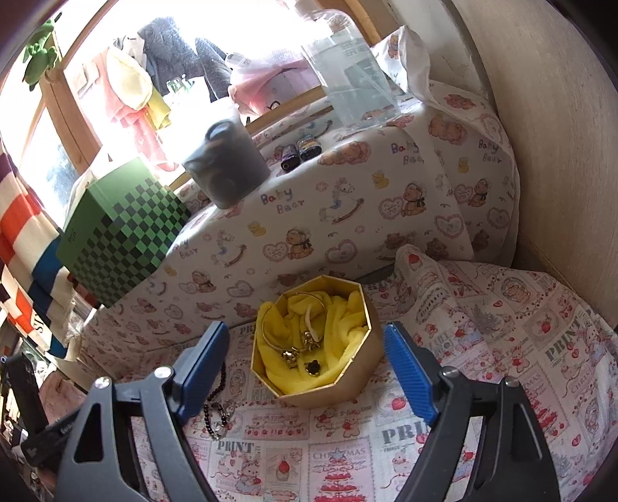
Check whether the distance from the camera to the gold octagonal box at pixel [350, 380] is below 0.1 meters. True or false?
False.
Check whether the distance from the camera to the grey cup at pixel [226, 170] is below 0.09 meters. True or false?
False.
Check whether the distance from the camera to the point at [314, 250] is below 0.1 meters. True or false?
False.
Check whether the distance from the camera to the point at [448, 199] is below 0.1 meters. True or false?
False.
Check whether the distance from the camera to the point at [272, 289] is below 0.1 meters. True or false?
False.
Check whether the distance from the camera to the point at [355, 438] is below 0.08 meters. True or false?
False.
